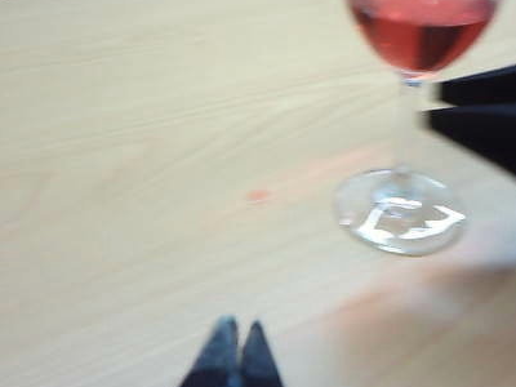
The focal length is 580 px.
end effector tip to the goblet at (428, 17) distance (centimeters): 18.7
